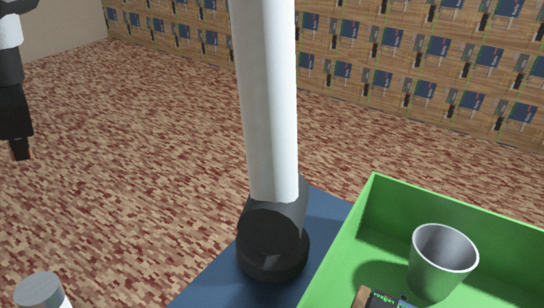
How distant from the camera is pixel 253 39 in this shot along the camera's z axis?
378mm

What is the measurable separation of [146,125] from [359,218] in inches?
84.43

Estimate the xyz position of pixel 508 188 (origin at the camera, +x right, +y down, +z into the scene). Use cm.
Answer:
(135.5, 19.9, 211.8)

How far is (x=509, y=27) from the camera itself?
85.58 inches

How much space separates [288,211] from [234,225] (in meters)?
1.328

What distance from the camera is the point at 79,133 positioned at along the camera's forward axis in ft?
7.753

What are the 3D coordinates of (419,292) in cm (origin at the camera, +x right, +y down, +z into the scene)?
(21.5, 20.2, 54.1)

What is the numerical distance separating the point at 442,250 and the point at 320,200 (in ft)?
0.761

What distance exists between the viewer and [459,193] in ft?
6.764

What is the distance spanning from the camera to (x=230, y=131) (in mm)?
2473

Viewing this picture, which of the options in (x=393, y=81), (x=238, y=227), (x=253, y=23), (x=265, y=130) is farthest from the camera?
(x=393, y=81)

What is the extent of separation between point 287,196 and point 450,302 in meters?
0.294

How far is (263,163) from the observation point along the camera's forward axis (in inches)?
18.25

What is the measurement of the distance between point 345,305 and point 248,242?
0.547ft

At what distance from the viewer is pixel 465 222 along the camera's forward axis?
1.838 ft

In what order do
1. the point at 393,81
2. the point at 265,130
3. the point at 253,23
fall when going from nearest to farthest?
the point at 253,23 < the point at 265,130 < the point at 393,81

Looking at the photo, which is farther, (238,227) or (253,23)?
(238,227)

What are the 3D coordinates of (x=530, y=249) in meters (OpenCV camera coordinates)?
(0.370, 0.137, 0.530)

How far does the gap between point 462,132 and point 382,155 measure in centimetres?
71.6

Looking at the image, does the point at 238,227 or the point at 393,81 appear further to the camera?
the point at 393,81

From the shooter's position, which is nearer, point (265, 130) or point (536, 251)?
point (265, 130)

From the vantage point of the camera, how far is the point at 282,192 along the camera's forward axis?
0.491 metres

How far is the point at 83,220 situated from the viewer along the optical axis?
175.5cm
